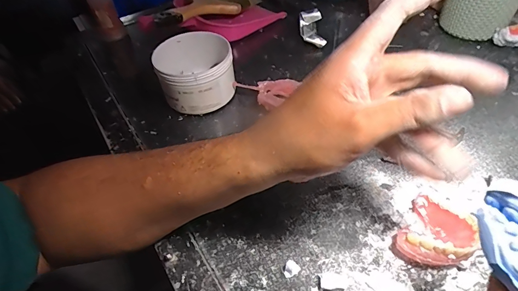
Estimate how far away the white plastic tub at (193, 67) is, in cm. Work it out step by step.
Opposite edges: (154, 71), (234, 71)
True span ≈ 9.9 cm
Apparent span = 234 − 154 = 80 px
Focal length ≈ 340 px
Distance from the camera = focal length × true span / apparent span = 340 × 9.9 / 80 = 42.1 cm
